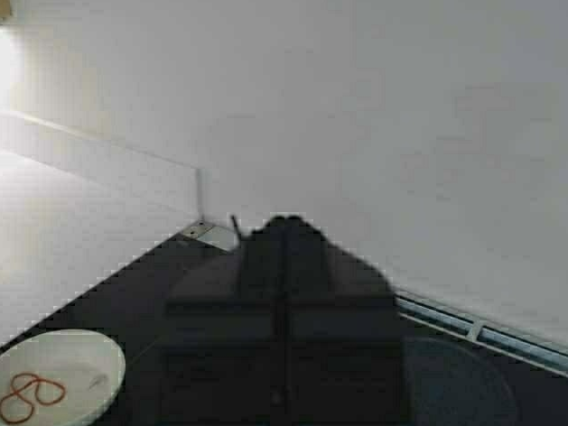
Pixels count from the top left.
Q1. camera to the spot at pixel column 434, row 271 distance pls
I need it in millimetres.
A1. 857mm

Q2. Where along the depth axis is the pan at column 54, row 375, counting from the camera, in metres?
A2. 0.735m

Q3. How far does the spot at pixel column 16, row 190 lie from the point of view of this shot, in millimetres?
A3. 1197mm

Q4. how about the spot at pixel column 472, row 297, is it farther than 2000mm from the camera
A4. no

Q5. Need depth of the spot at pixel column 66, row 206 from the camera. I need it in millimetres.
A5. 1139mm

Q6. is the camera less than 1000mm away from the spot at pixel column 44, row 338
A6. yes

